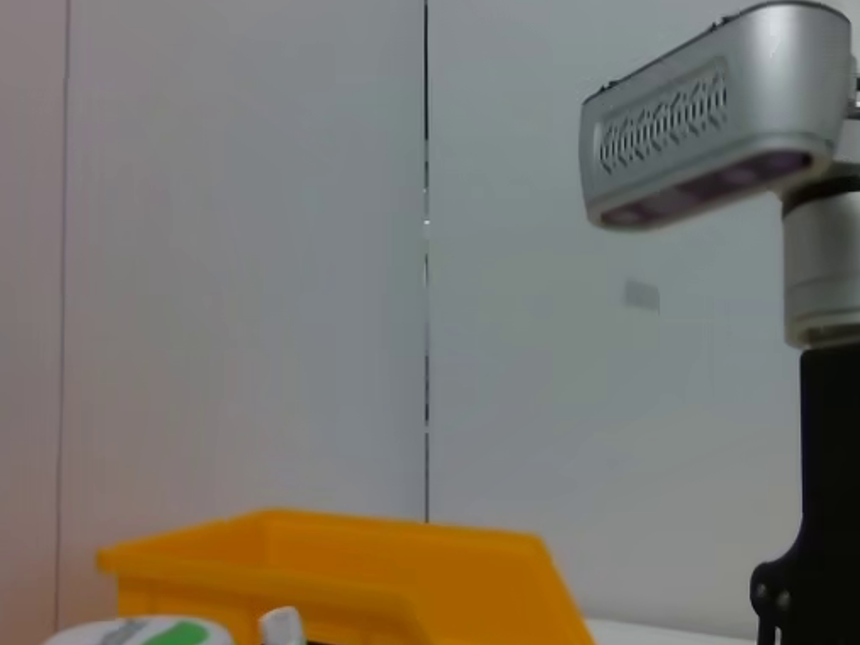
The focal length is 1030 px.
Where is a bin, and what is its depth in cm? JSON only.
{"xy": [338, 583], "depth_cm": 44.5}
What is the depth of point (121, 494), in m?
0.615
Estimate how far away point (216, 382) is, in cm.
68.8
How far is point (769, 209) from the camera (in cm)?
79.6
